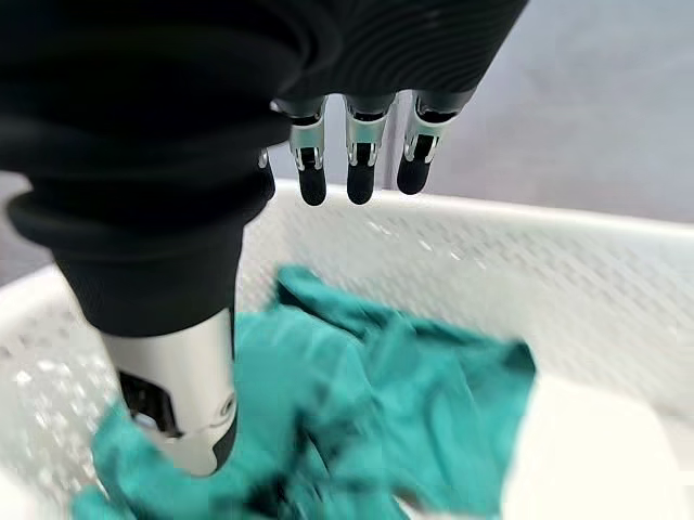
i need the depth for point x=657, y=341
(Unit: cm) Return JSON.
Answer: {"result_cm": 21.7}
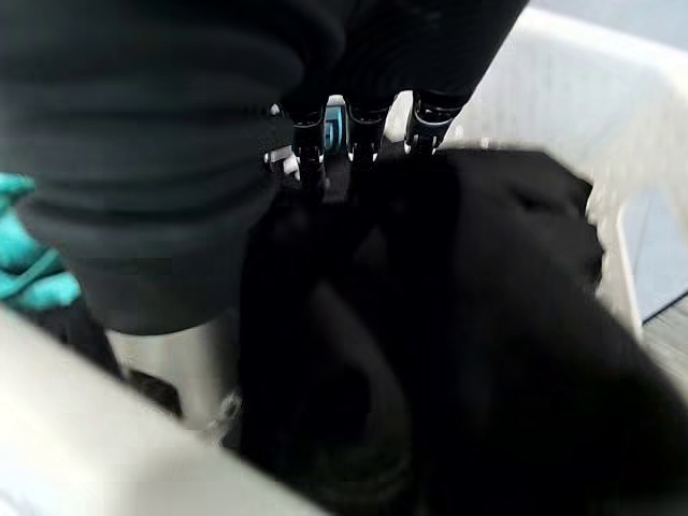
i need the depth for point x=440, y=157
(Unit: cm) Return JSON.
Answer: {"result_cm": 14.2}
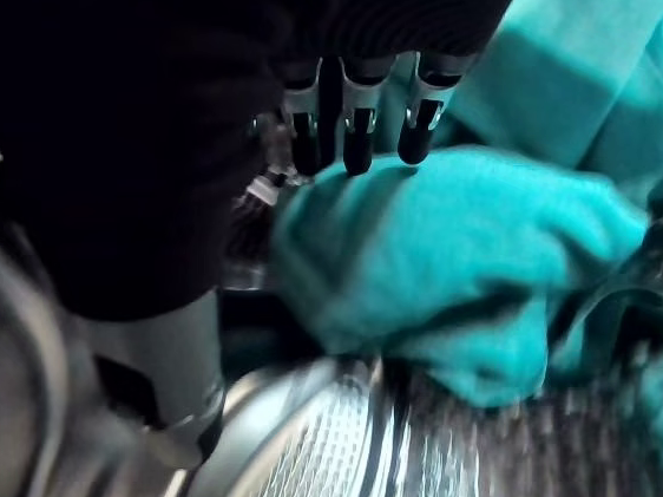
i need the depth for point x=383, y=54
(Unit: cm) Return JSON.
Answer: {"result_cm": 7.6}
